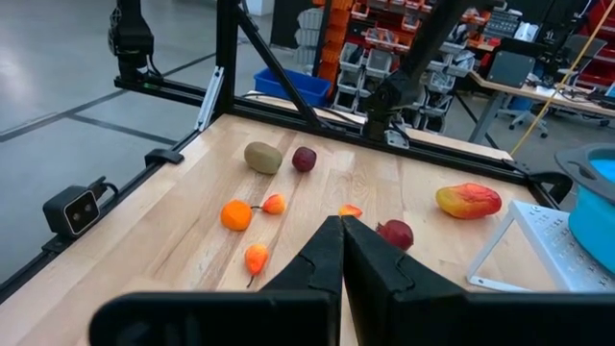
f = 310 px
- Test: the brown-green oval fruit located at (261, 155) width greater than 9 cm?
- no
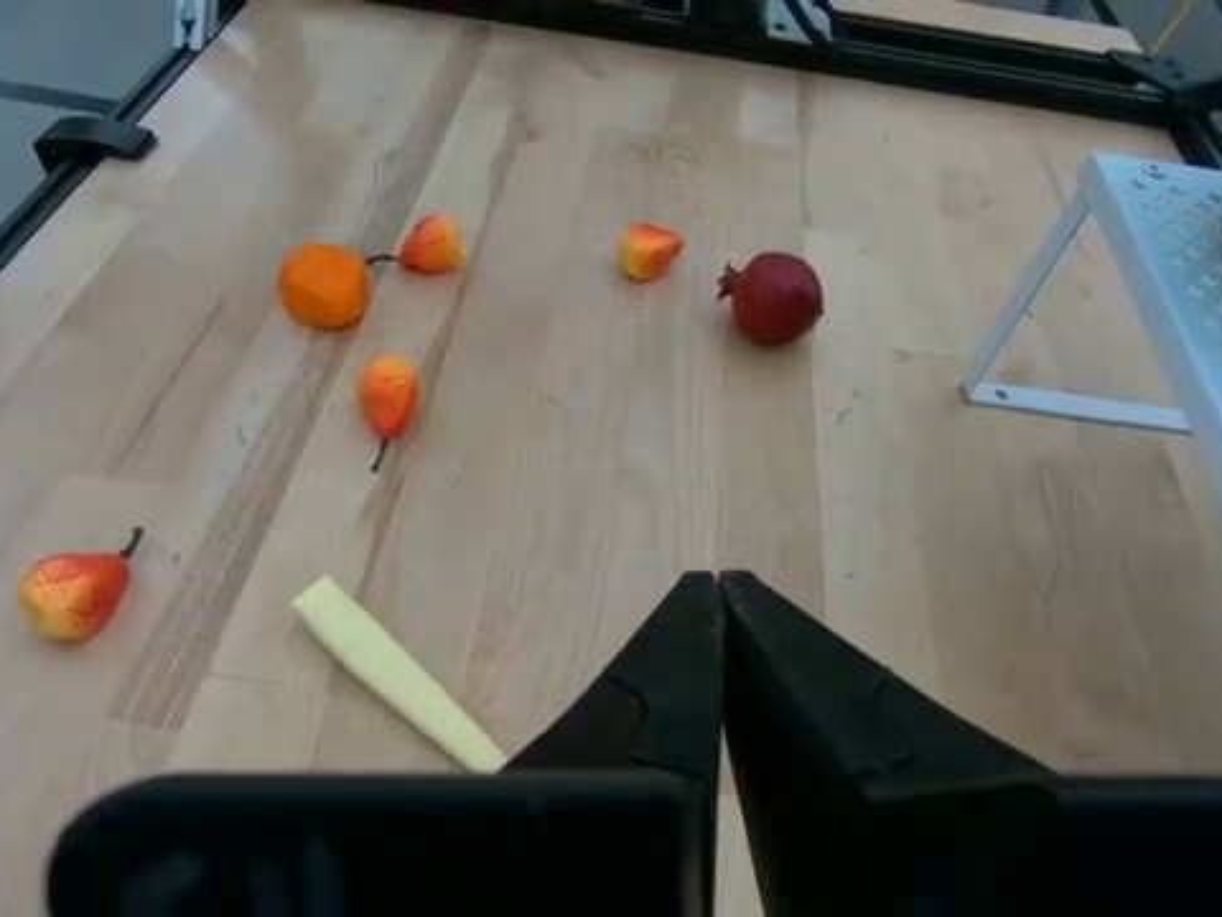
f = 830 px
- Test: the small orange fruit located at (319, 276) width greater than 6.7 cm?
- no
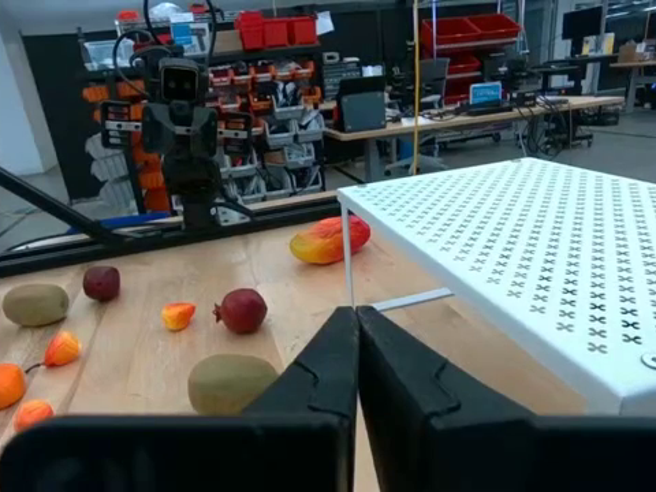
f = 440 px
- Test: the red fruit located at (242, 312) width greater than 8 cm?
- no
